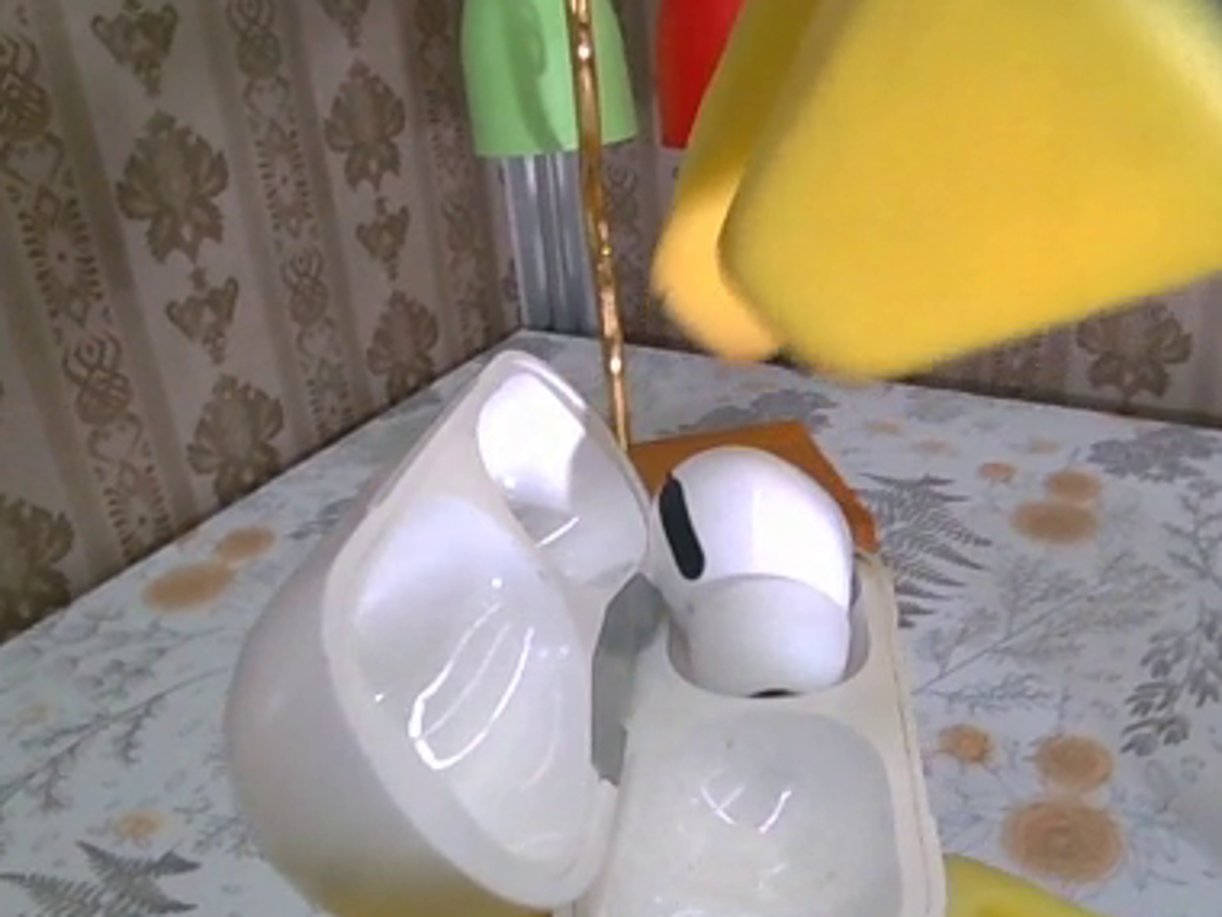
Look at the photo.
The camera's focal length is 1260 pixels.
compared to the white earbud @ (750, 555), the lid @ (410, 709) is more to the left in this shot.
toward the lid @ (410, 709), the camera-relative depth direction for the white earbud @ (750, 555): closer
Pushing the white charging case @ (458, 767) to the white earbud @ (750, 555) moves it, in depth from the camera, farther
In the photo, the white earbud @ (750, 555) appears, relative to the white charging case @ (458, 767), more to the right.
